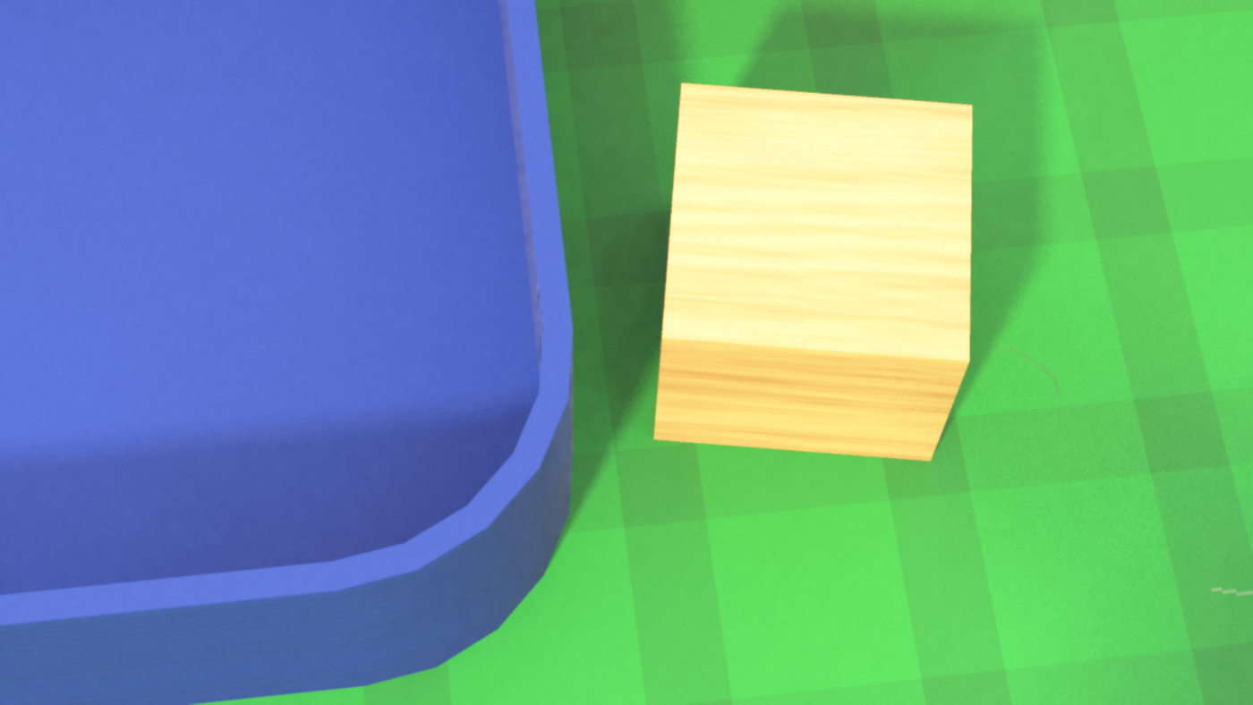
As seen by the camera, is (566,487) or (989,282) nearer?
(566,487)

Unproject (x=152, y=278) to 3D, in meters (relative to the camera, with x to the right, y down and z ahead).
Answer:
(-0.082, -0.013, 0.380)

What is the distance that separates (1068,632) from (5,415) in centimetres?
18.0

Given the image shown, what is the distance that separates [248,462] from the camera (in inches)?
14.42

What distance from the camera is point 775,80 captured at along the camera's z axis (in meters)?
0.404

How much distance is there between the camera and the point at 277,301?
0.379m

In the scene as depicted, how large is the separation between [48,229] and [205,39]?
0.152 feet

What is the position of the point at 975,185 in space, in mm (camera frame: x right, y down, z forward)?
(63, -30, 395)

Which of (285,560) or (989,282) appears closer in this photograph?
(285,560)

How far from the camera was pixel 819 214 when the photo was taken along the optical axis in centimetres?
34.6

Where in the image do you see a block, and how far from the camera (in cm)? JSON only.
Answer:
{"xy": [816, 272], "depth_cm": 34.2}

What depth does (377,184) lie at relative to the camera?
1.277ft

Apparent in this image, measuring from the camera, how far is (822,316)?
33.8cm

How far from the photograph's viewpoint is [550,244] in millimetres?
334

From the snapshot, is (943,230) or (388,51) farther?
(388,51)

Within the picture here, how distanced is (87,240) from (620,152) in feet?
0.313

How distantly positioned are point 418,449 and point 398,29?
0.274ft

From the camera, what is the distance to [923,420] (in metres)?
0.357
